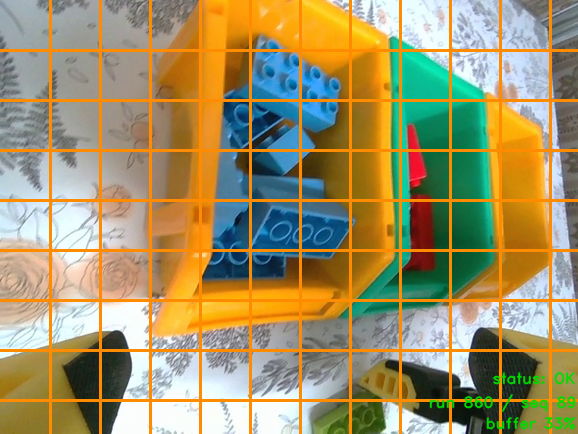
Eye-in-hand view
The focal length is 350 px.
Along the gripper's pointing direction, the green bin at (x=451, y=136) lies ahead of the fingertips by 0.23 m.
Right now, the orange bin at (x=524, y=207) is 0.36 m from the gripper tips.
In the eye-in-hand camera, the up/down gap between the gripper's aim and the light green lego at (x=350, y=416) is 0.18 m down.
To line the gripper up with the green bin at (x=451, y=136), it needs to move 0.13 m right.
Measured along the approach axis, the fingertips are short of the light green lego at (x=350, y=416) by 0.10 m.
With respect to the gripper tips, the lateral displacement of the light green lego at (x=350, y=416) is 0.04 m right.
